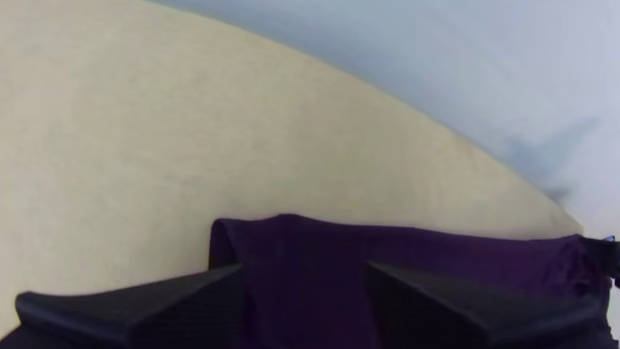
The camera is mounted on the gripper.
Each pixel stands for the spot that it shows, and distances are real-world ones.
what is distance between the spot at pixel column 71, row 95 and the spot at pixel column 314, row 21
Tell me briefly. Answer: Best guess: 21.0 centimeters.
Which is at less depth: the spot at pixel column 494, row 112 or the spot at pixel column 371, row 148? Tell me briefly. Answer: The spot at pixel column 371, row 148 is in front.
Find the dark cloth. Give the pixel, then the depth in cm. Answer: column 301, row 340, 16.3 centimeters
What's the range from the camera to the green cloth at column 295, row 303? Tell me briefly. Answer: I can't find the green cloth in this picture.
